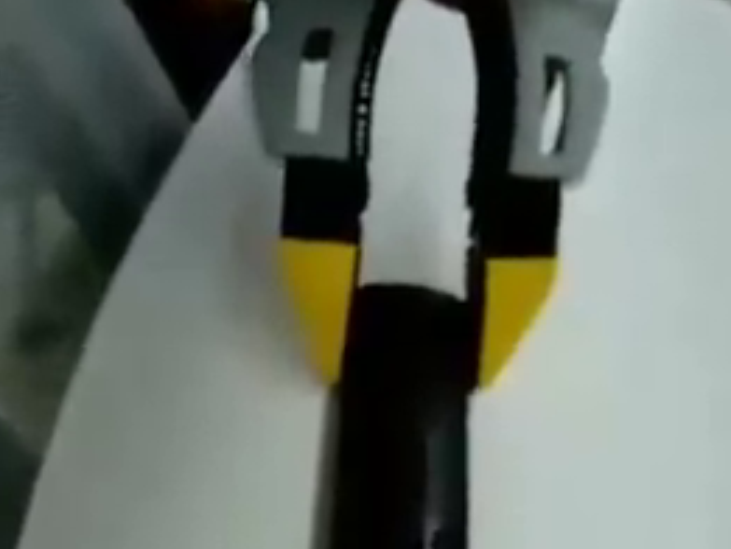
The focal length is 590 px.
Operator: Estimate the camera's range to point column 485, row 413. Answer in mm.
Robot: ~184 mm
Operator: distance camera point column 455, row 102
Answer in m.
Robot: ~0.293 m
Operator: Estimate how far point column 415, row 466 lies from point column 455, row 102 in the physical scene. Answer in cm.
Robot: ~20.0 cm
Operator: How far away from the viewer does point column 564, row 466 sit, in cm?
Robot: ~17.5 cm
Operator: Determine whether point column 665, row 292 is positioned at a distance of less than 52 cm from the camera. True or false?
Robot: True
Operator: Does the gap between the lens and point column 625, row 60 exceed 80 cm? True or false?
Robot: False
